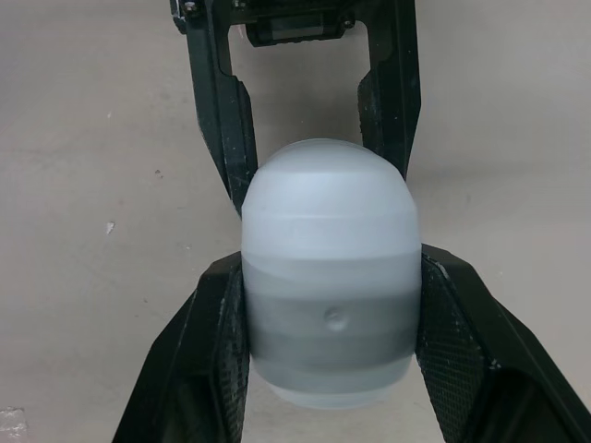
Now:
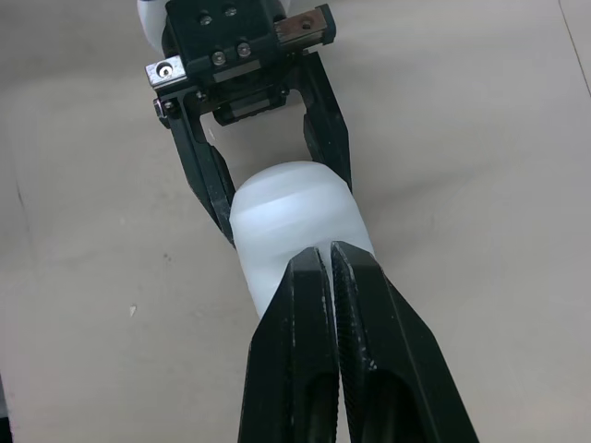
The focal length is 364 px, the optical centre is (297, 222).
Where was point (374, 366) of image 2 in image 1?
on the gripper
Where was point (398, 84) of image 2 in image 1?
[473, 33]
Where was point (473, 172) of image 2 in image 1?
[522, 161]
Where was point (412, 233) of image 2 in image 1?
[437, 214]
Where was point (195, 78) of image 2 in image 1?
out of view
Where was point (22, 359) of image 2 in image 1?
out of view
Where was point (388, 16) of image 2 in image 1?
out of view
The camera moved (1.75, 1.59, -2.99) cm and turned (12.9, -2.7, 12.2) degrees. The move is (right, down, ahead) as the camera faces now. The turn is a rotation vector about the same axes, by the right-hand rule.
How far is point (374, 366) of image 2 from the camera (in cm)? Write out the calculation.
Same point in image 1: it moves with the camera, so can't triangulate
Depth: about 5.8 cm
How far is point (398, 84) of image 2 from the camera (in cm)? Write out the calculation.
Same point in image 1: (473, 33)
Lens distortion: small
Corrected for the turn = (473, 33) rotated by (-12.9, 2.7, -12.2) degrees = (444, 93)
Parallax in x = 444 - 398 = 46 px
Pixels from centre = 444 - 297 = 147 px
Depth = (focal length * move right - pixels from centre * move ahead) / parallax = (364 * 1.75 - 147 * (-2.99)) / 46 = (637 - (-439.53)) / 46 = 1076.53 / 46 = 23.4 cm
